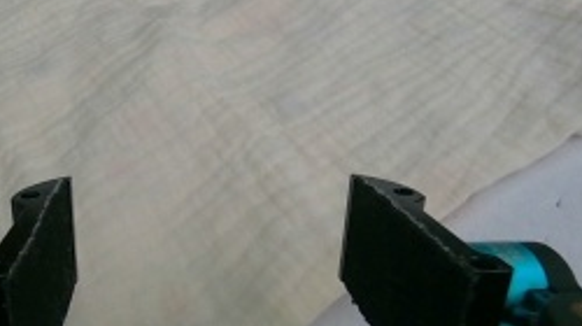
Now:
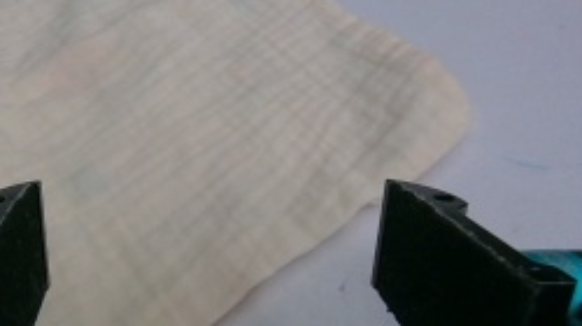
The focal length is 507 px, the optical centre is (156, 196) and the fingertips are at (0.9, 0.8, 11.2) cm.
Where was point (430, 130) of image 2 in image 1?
out of view
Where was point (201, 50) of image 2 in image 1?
[379, 5]
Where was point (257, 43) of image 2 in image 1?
[434, 1]
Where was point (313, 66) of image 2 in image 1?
[494, 22]
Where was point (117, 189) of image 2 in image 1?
[319, 111]
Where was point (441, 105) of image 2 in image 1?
out of view
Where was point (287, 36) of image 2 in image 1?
out of view
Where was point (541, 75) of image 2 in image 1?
out of view
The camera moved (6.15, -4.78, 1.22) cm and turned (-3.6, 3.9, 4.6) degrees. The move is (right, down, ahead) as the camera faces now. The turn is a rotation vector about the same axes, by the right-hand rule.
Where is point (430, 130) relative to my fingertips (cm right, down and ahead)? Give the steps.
Match in image 1: out of view, so can't triangulate
Depth by eye ≈ 18.8 cm
Right of the camera = (x − centre x) × depth / focal length = (430 − 156) × 18.8 / 507 = 10.2 cm
Down from the camera = (y − centre y) × depth / focal length = (130 − 196) × 18.8 / 507 = -2.4 cm
Offset = (right, down, depth) − fingertips = (10.2, -2.4, 18.8) − (0.9, 0.8, 11.2) = (9.3, -3.2, 7.6) cm
Between the fingers? no
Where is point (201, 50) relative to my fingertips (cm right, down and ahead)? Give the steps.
Match in image 1: (379, 5)
Lens distortion: small
Corrected for the turn = (379, 5) rotated by (3.6, -3.9, -4.6) degrees = (327, -43)
Parallax in x = 327 − 201 = 126 px
Pixels from centre = 327 − 156 = 171 px
Depth = (focal length × move right − pixels from centre × move ahead) / parallax = (507 × 6.15 − 171 × 1.22) / 126 = (3118.05 − 208.62) / 126 = 2909.43 / 126 = 23.1 cm
Right of the camera = (x − centre x) × depth / focal length = (201 − 156) × 23.1 / 507 = 2.1 cm
Down from the camera = (y − centre y) × depth / focal length = (50 − 196) × 23.1 / 507 = -6.7 cm
Offset = (right, down, depth) − fingertips = (2.1, -6.7, 23.1) − (0.9, 0.8, 11.2) = (1.2, -7.5, 11.9) cm
Between the fingers? no
